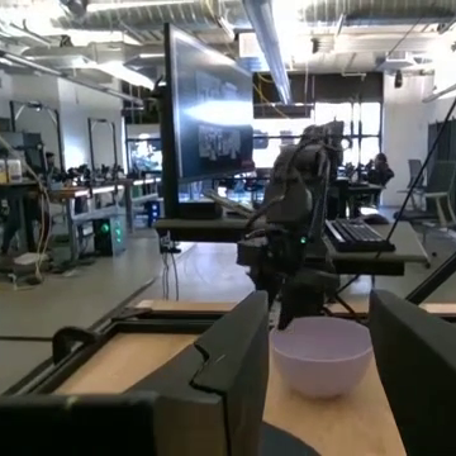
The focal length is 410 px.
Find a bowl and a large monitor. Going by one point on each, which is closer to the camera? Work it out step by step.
Bowl: pixel (321, 347), depth ≈ 60.4 cm
Large monitor: pixel (208, 109), depth ≈ 126.4 cm
Depths: 60.4 < 126.4
Closer to the camera: bowl
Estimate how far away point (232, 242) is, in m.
1.178
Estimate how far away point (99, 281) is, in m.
3.968
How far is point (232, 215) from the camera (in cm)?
123.3
